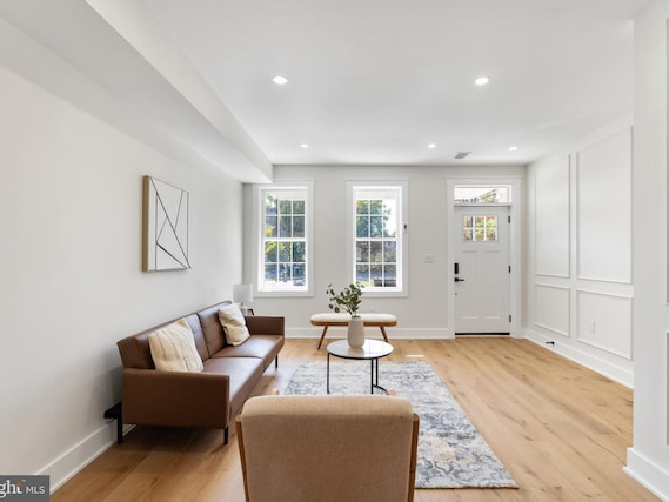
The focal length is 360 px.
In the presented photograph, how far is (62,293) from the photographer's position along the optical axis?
205 cm

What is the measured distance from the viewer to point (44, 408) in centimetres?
192

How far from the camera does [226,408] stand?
2292mm

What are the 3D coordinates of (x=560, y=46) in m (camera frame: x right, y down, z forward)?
(1.48, -1.34, 2.31)

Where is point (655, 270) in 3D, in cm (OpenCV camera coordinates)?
(172, 11, 188)

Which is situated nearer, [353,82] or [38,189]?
[38,189]

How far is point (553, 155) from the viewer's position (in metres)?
4.73

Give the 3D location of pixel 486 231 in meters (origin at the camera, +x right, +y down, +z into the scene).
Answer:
(2.36, -0.31, 5.52)

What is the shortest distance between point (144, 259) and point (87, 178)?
0.77 metres

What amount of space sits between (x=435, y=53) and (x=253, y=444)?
2.49m

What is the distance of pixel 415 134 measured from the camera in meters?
4.02

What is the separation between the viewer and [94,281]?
7.55ft

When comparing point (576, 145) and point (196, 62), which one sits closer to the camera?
point (196, 62)

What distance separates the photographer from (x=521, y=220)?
539 cm

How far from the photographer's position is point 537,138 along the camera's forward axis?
13.6 ft

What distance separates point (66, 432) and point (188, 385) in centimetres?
66

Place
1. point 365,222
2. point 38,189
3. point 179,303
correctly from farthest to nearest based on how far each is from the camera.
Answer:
point 365,222 > point 179,303 > point 38,189

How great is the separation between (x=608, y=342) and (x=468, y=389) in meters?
1.70

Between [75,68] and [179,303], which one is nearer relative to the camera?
[75,68]

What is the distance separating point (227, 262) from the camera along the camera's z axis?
4.84 meters

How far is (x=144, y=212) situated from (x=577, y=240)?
15.1 ft

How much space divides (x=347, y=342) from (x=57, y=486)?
2120mm

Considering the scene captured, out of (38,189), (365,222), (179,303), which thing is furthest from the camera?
(365,222)
